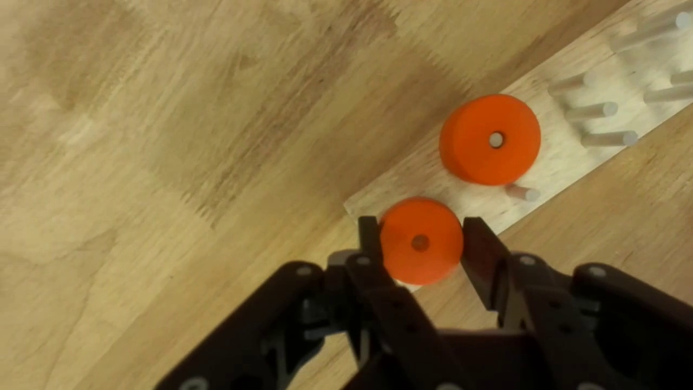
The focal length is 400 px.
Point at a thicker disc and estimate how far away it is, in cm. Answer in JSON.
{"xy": [482, 144], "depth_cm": 15.7}
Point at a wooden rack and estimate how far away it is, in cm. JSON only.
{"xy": [558, 162], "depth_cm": 18.9}
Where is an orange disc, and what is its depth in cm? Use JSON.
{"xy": [421, 259], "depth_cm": 15.8}
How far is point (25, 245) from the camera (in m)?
0.19
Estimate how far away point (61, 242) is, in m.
0.19
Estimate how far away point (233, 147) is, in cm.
19.0
